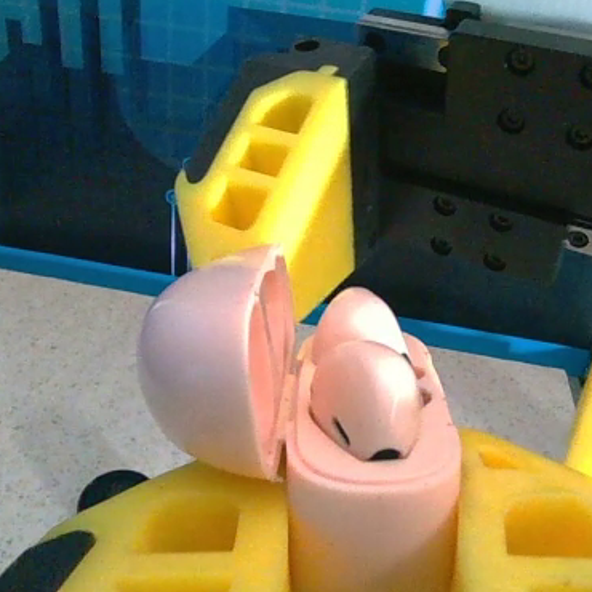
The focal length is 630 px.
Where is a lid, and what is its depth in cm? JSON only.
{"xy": [220, 332], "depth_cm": 6.6}
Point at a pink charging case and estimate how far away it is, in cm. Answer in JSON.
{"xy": [226, 376], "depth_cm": 6.3}
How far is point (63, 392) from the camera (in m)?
0.51
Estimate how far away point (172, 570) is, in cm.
5.7
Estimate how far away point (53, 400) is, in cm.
49.7
